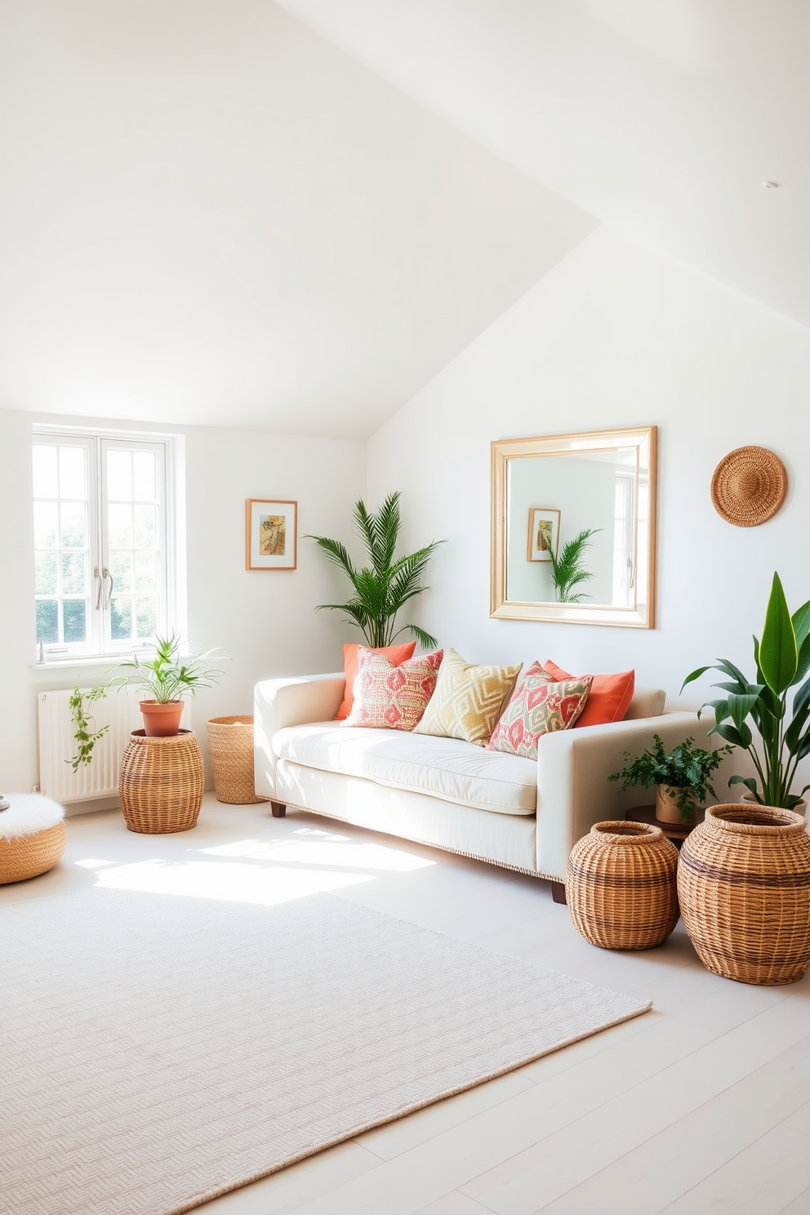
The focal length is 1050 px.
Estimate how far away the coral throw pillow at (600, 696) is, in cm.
446.1
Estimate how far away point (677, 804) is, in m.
3.971
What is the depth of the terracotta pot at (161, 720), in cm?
523.0
